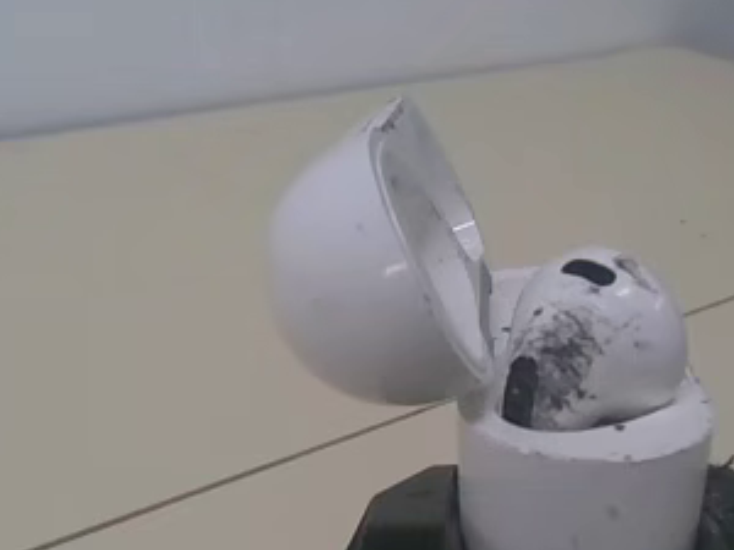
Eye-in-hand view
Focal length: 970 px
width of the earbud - 1.4 centimeters.
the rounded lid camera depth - 6.6 centimeters.
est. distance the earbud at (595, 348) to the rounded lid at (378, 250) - 1.7 centimeters.
